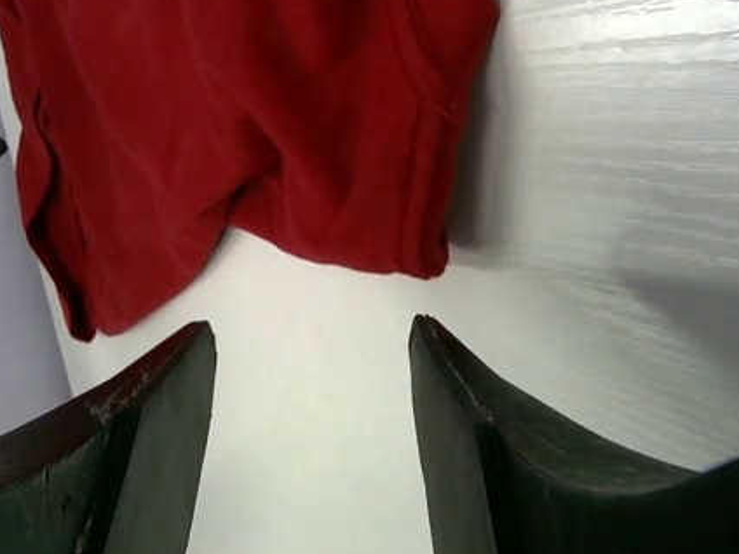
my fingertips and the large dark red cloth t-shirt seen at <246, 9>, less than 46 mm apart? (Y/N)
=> N.
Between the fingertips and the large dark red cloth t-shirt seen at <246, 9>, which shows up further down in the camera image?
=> The fingertips.
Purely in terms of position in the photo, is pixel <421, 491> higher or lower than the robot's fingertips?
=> Lower.
